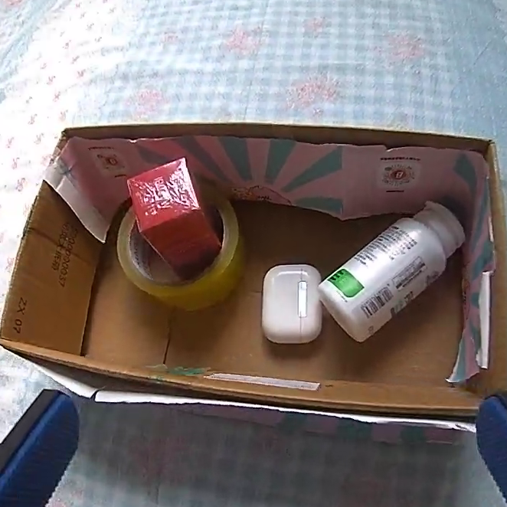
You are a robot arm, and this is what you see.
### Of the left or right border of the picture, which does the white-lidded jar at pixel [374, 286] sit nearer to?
Right.

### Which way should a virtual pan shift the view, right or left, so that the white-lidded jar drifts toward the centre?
Right.

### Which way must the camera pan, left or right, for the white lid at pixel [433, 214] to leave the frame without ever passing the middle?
Left.

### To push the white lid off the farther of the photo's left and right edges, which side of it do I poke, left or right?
Right.

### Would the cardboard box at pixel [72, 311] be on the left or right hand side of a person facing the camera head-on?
Right.

